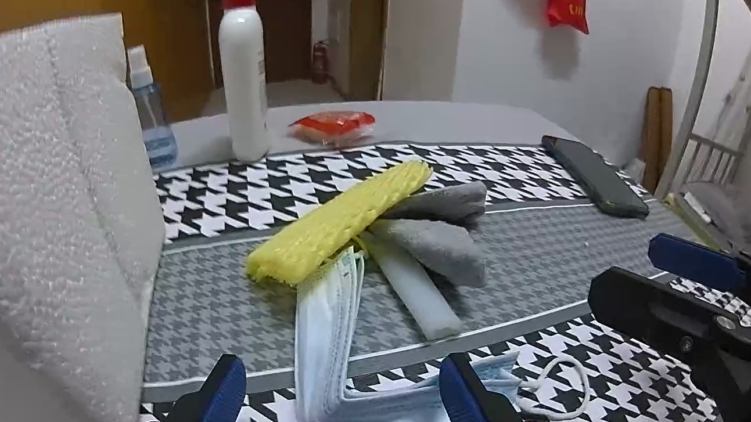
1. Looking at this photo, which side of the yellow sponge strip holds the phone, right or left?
right
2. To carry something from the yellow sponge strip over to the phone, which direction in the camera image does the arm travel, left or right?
right
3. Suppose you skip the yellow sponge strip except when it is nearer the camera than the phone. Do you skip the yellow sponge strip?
no
